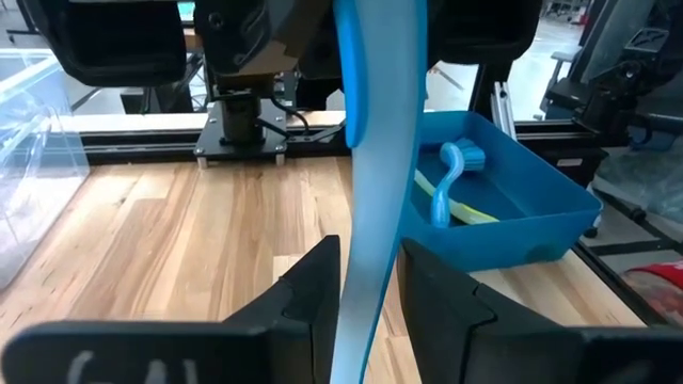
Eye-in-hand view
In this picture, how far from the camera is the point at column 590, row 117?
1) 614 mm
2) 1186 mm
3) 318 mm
1)

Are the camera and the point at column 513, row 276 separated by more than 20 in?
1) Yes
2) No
2)

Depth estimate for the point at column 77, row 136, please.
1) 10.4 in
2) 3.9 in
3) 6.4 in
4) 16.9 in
4)

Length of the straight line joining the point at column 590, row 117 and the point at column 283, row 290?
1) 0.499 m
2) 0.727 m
2)

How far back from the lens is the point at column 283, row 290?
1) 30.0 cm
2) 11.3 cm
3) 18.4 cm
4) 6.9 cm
4)

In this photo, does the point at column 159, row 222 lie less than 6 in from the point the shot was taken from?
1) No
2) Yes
1)

